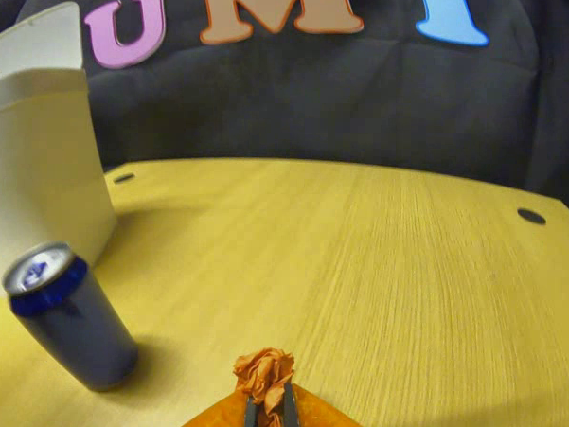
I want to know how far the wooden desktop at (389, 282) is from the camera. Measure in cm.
27.1 cm.

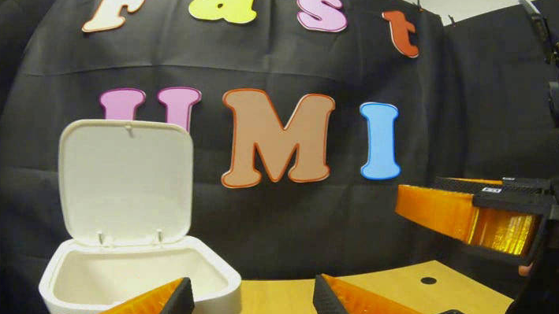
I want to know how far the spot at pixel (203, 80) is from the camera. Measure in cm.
64.7 cm.

